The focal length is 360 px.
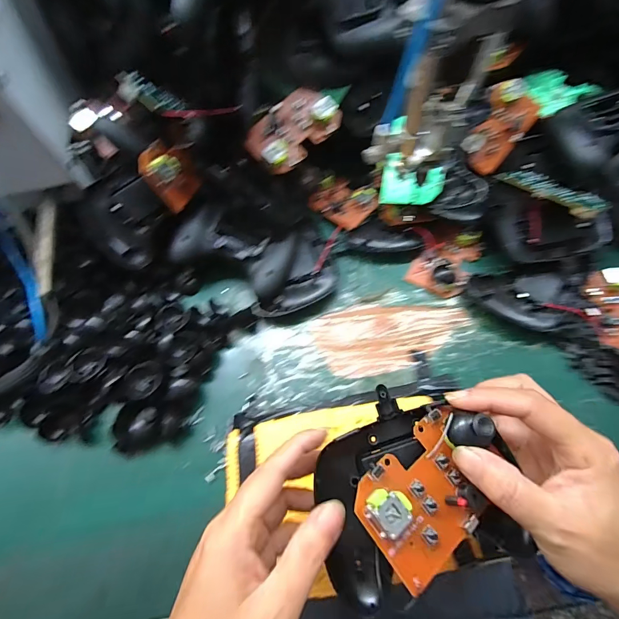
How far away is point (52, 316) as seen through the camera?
34.1cm

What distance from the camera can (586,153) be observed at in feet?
1.105

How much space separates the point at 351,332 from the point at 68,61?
391 millimetres

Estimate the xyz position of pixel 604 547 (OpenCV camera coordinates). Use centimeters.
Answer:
(14.4, 11.5, 17.8)

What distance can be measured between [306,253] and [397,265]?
0.100 metres

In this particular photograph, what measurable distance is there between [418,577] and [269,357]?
0.673ft

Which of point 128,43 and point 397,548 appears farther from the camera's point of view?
point 128,43

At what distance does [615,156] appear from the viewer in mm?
346

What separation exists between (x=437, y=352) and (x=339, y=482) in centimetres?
17.0

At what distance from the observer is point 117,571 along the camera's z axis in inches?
11.12

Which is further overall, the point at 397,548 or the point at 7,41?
the point at 7,41

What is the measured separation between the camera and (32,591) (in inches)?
11.29

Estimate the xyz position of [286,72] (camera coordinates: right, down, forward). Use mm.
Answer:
(-24, -246, 357)

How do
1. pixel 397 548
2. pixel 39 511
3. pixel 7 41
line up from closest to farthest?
pixel 397 548 < pixel 7 41 < pixel 39 511

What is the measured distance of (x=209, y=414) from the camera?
328mm

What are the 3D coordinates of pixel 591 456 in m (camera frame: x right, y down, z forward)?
(0.147, 0.076, 0.189)

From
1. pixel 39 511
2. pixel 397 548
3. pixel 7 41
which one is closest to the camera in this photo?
pixel 397 548

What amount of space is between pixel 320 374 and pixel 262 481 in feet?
0.479

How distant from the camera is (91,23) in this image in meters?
0.300

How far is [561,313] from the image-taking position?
13.22 inches

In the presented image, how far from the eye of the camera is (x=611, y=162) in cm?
34.9

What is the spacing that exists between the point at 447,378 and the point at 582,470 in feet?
0.469

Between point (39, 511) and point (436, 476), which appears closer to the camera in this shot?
point (436, 476)
